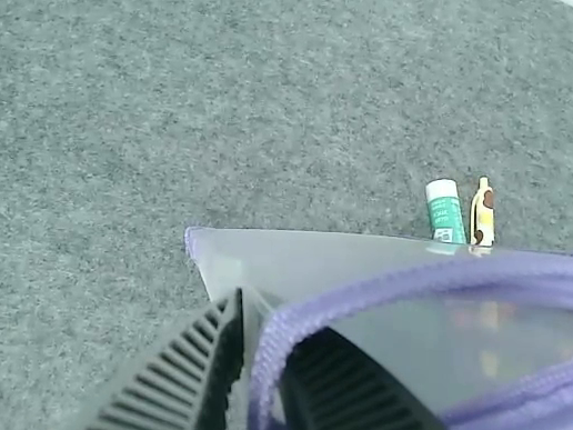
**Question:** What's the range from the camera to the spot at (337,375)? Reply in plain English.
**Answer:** Depth: 9.8 cm.

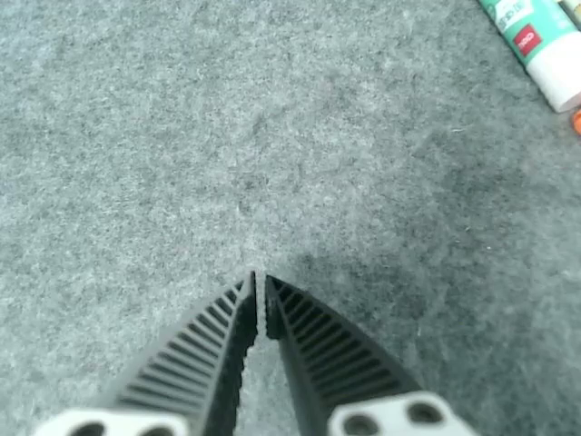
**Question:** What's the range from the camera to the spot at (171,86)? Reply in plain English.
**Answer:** Depth: 18.1 cm.

